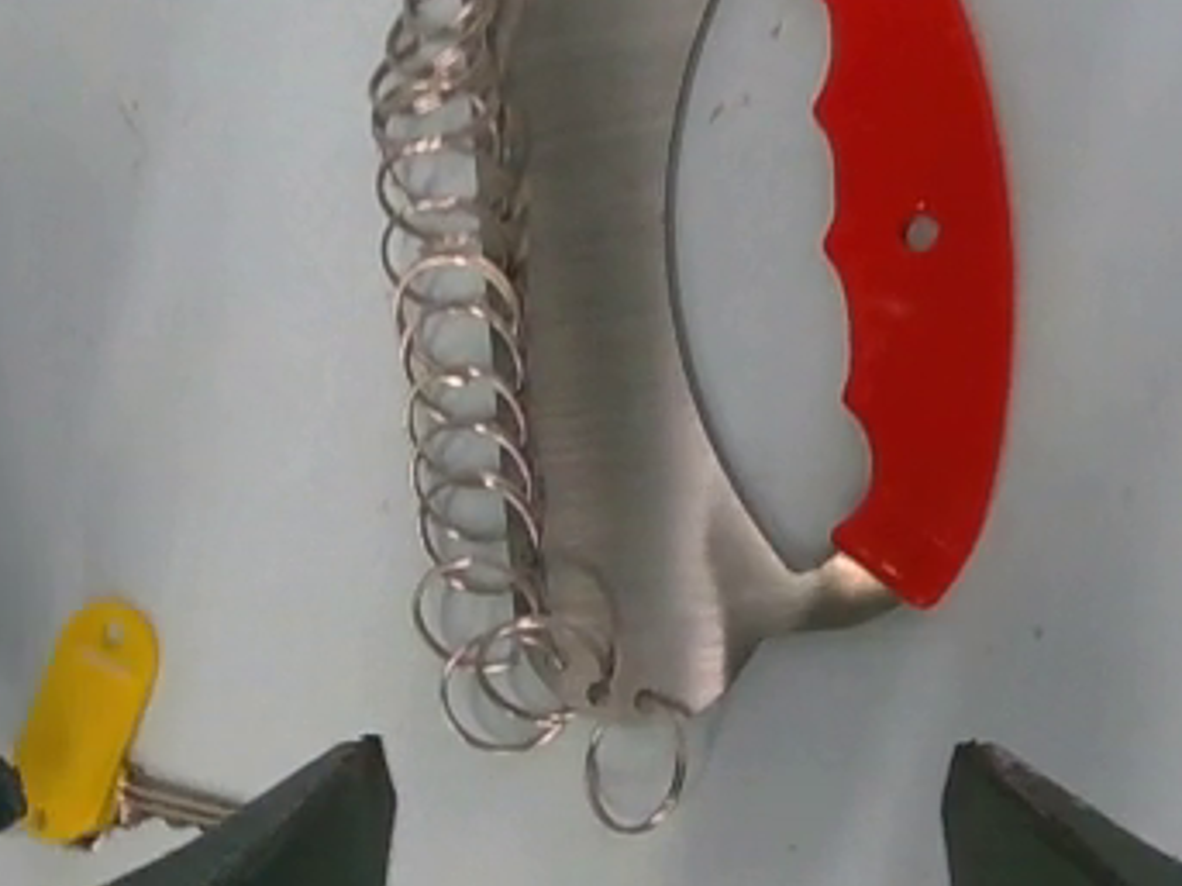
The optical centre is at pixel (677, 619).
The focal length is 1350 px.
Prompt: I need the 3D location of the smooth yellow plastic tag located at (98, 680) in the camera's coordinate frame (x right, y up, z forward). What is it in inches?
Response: (-4.4, -0.5, 10.3)

